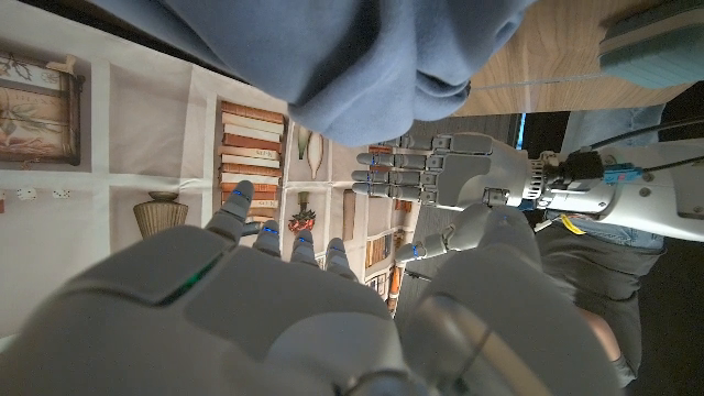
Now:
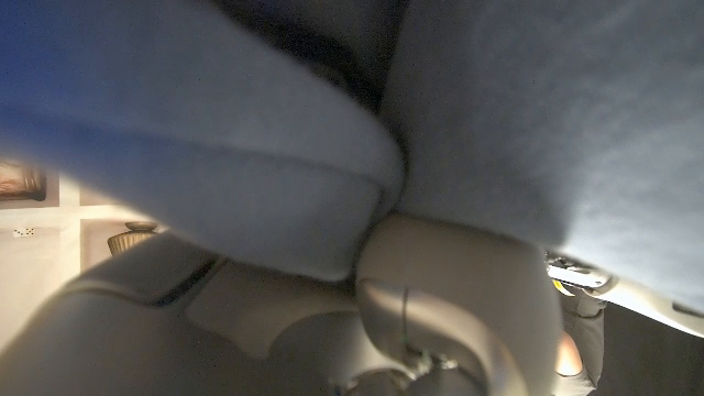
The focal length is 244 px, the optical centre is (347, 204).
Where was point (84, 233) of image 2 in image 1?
[112, 199]
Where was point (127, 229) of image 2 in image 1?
[150, 198]
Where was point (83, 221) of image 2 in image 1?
[111, 188]
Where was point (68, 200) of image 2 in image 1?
[99, 167]
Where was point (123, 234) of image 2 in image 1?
[147, 203]
